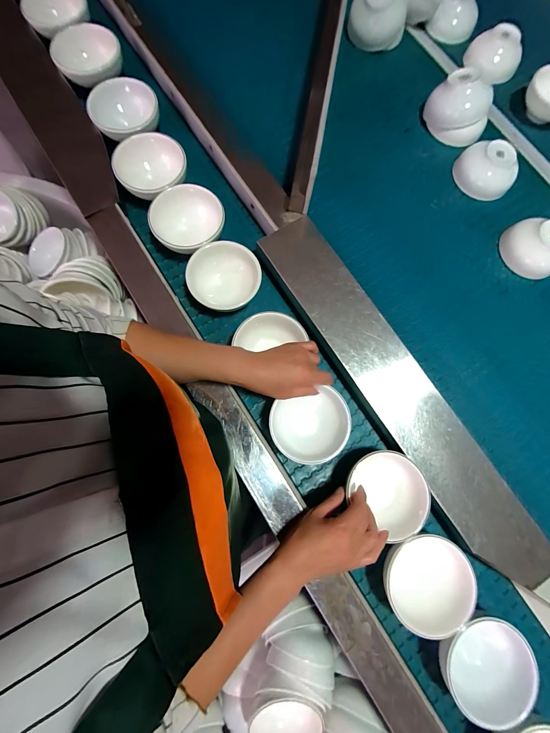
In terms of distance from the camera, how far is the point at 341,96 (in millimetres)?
583

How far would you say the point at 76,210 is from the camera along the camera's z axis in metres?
0.64

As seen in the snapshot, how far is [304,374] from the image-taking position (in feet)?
1.18

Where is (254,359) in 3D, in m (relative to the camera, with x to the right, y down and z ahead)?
(-0.027, -0.010, 0.365)

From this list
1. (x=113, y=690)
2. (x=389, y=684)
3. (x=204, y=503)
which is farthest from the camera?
(x=389, y=684)

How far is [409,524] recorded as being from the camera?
37.7 cm

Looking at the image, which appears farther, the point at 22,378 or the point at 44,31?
the point at 44,31

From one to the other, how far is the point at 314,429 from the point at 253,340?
0.16 m

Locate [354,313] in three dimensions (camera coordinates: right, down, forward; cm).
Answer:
(12.4, -8.2, 43.6)

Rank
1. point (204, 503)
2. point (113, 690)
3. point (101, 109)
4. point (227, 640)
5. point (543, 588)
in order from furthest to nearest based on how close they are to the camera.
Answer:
point (101, 109) → point (543, 588) → point (227, 640) → point (204, 503) → point (113, 690)

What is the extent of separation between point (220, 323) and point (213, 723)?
678mm

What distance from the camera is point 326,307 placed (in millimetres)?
436

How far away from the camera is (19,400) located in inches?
6.50

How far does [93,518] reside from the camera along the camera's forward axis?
0.576ft

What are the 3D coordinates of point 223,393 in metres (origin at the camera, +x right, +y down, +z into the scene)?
(-0.073, 0.038, 0.402)

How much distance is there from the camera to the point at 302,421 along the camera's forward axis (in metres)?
0.42

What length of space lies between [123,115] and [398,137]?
1.733ft

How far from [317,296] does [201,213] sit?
0.24 metres

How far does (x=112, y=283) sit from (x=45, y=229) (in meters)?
0.24

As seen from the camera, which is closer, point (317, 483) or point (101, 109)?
point (317, 483)

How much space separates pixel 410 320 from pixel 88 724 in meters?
0.54

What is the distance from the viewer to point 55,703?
13.5cm

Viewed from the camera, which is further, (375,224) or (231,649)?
(375,224)
